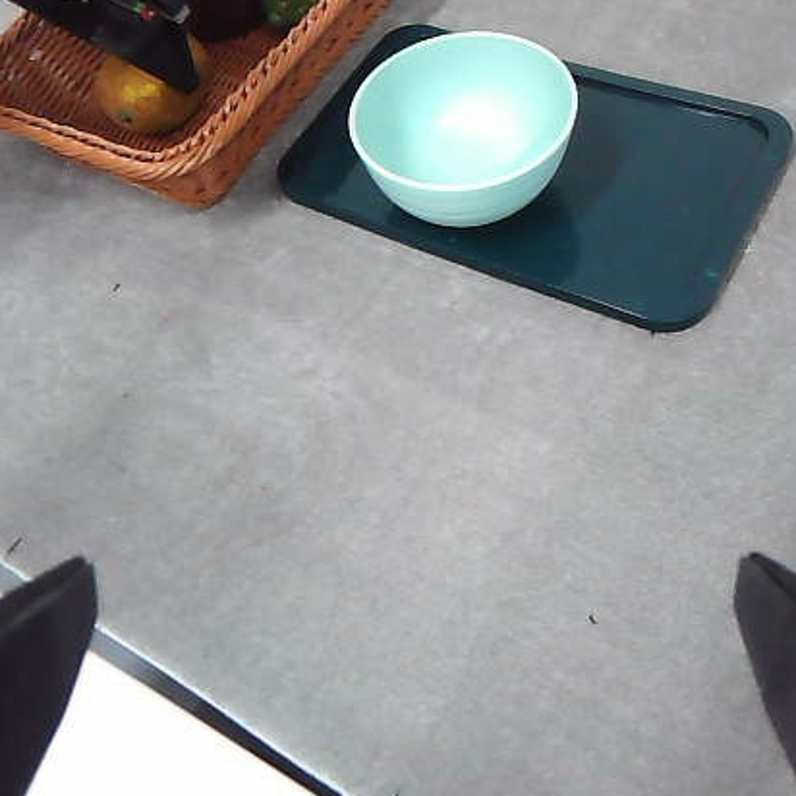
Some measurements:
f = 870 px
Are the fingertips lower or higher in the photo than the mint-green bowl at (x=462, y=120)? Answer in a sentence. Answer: The fingertips are lower in the photo.
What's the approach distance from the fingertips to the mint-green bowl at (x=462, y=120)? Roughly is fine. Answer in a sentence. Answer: Along where the gripper points, the separation between its tips and the mint-green bowl at (x=462, y=120) is 42 cm.
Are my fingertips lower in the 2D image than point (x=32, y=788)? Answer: No.
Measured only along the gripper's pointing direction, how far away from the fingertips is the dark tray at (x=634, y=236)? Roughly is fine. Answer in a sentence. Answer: Counting only the direction the gripper points, the dark tray at (x=634, y=236) is ahead of the jaw tips by 36 cm.
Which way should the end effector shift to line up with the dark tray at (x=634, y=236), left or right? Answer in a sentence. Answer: For alignment with the dark tray at (x=634, y=236), the direction of travel is right.
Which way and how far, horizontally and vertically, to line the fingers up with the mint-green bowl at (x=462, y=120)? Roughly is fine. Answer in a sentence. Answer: Depth aside, aligning with the mint-green bowl at (x=462, y=120) needs a move of 3 cm to the right and 3 cm up.
